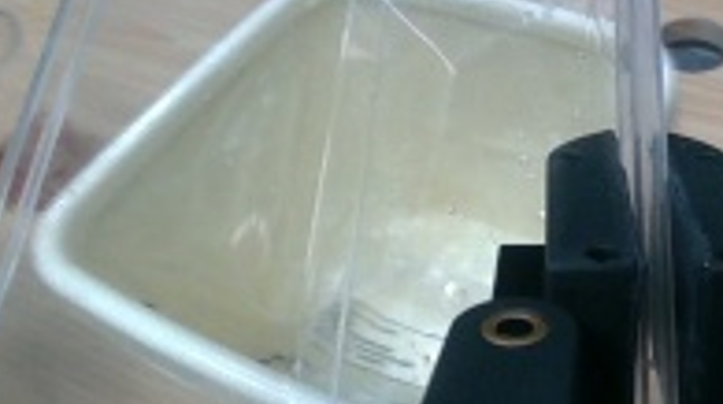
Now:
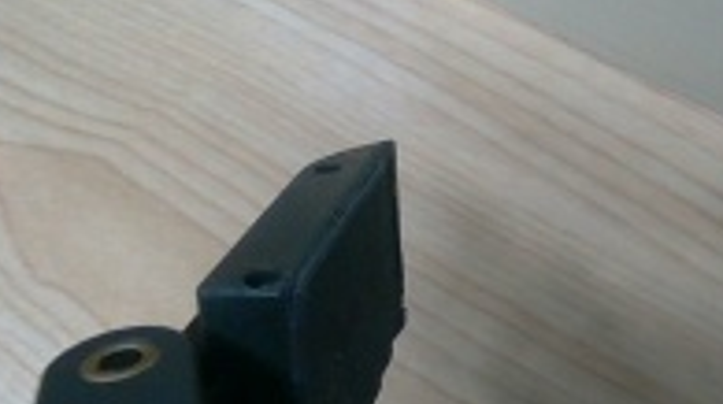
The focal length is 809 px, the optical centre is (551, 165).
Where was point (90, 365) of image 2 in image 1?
on the gripper
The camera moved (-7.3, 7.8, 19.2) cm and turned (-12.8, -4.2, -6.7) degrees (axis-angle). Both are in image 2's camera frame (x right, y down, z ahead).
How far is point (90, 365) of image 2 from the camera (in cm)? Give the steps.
Same point in image 1: it moves with the camera, so can't triangulate
Depth by eye ≈ 6.5 cm
